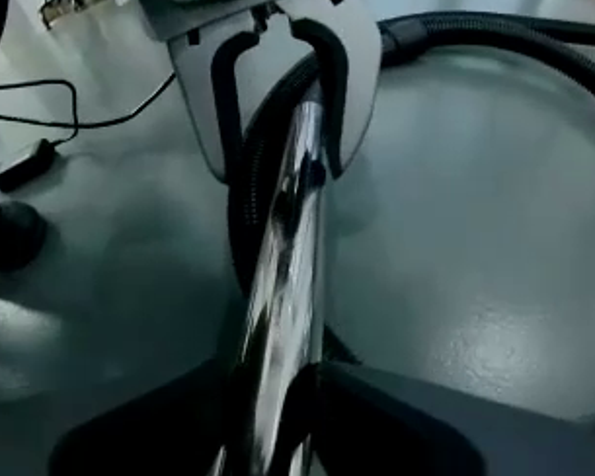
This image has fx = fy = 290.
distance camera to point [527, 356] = 168 millimeters
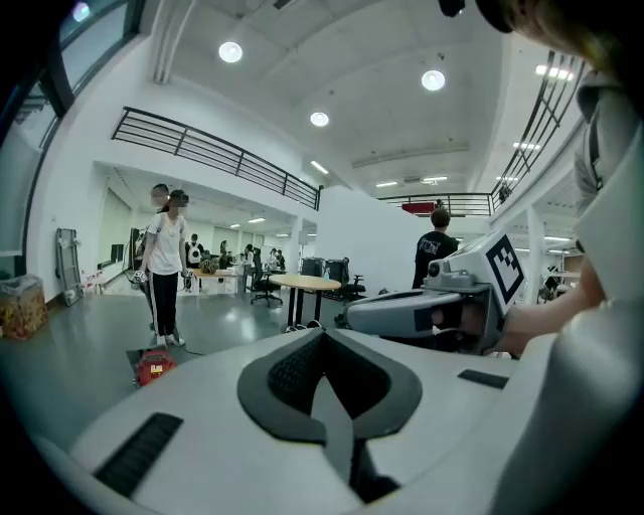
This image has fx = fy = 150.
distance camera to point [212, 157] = 2698 millimeters
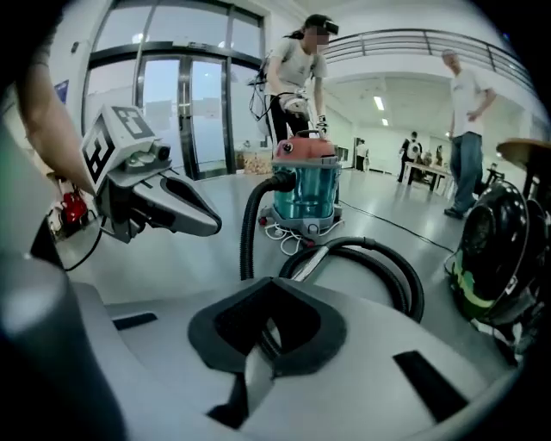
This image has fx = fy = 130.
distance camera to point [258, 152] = 2404 millimeters
